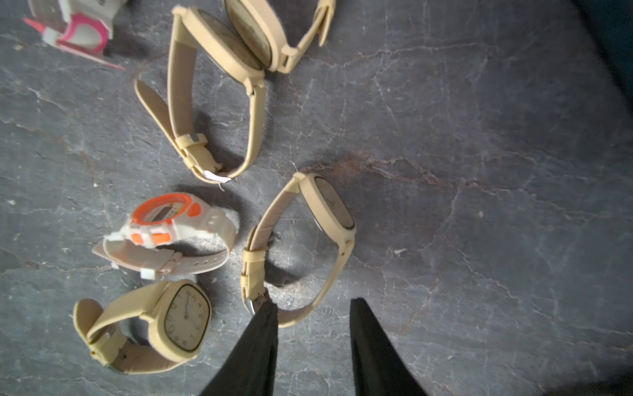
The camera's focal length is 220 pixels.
Would panning the wrist camera slightly left bring the beige watch @ (x=172, y=306) nearer the image centre?
A: yes B: no
A: yes

Is the white-and-orange watch @ (x=174, y=217) in the direction the gripper goes when it moves right in the camera image?
A: no B: yes
A: no

Pulling the beige watch @ (x=172, y=306) to centre it in the picture: is the trailing edge its left or right side?
A: right B: left
B: left

Could a small rightward step, from the camera's view, help line the gripper up with the white-and-orange watch @ (x=174, y=217)?
A: yes B: no
B: no

